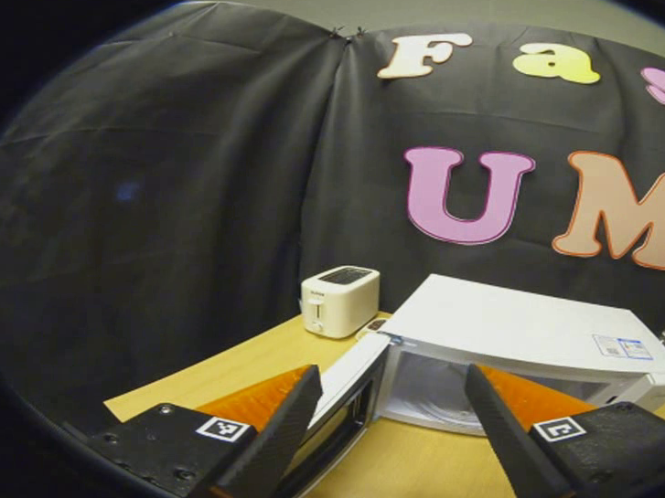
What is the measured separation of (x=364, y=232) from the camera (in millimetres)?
802

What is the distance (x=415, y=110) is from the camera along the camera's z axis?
658 millimetres

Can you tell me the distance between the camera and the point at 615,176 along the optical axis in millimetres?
384

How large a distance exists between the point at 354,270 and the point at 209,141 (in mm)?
544

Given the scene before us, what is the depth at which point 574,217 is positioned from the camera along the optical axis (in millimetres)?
457

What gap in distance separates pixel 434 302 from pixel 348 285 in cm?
28.5

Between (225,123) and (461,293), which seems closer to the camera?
(461,293)

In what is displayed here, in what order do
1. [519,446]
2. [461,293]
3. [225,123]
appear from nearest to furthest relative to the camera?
1. [519,446]
2. [461,293]
3. [225,123]

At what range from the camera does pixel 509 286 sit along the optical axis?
0.57m

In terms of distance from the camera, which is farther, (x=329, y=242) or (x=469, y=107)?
(x=329, y=242)

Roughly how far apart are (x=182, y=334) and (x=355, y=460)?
578 millimetres

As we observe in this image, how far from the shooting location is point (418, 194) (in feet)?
2.26

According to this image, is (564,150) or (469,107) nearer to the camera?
(564,150)

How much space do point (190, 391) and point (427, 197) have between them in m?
0.70

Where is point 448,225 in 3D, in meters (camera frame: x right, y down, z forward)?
(0.274, -0.067, 0.653)

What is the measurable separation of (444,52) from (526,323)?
0.77m

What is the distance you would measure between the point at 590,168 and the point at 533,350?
49.8cm

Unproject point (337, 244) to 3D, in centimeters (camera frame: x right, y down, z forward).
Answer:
(1.5, -1.5, 84.8)

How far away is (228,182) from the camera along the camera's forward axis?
712mm

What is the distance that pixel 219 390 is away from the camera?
439 mm

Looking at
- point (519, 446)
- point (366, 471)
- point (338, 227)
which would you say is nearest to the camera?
point (519, 446)

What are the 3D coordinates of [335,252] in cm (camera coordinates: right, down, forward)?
(0.7, 1.2, 85.5)

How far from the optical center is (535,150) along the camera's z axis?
49.4 cm
